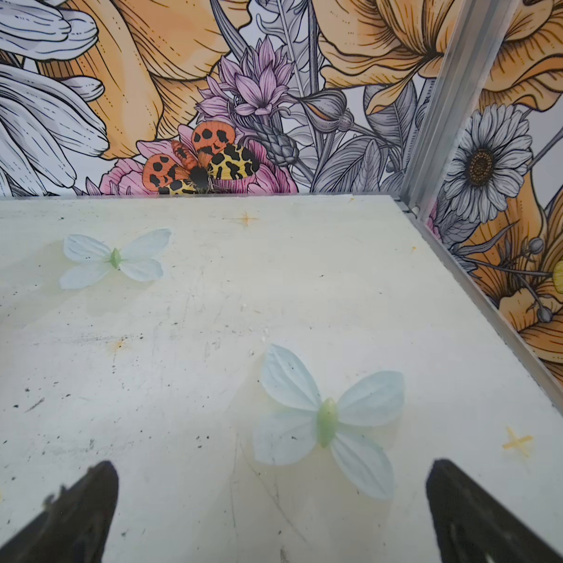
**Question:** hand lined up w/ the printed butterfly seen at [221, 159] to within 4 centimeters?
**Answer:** no

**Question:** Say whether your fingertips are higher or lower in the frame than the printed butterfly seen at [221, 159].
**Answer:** lower

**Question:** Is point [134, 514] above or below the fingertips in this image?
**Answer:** below

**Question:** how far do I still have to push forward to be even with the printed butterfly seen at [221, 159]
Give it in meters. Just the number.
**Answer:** 0.387

